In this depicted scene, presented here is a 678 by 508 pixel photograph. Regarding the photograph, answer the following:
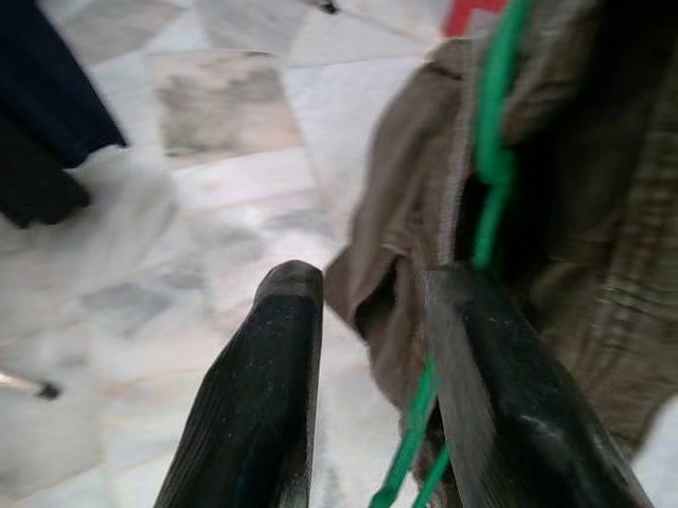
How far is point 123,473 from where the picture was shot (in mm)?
751

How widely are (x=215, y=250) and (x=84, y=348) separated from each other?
1.026ft

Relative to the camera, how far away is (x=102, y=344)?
82.2cm

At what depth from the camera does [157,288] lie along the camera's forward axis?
852mm

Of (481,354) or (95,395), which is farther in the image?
(95,395)

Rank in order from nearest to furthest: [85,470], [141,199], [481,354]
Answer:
[481,354] < [85,470] < [141,199]

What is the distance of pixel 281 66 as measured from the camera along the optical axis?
1.024m

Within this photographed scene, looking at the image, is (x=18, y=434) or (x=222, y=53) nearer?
(x=18, y=434)

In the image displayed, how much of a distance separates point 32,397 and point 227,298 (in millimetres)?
406

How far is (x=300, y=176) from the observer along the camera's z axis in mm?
920

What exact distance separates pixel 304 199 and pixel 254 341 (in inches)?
33.37

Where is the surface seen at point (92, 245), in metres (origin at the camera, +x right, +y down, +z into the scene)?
(-0.525, -0.017, 0.890)

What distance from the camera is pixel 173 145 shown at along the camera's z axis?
960 millimetres

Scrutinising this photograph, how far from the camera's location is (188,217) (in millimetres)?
898

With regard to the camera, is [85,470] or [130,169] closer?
[85,470]

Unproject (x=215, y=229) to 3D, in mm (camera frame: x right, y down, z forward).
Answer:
(-264, -50, 887)

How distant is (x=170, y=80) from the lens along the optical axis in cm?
102.5

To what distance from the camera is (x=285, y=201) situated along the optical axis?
0.901m

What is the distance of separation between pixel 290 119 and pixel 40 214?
1.758ft

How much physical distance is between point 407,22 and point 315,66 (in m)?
0.265

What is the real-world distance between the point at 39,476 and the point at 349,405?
0.569 m

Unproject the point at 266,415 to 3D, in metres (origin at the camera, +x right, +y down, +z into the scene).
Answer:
(-0.010, 0.021, 0.056)

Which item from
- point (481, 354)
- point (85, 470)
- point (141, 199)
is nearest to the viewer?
point (481, 354)
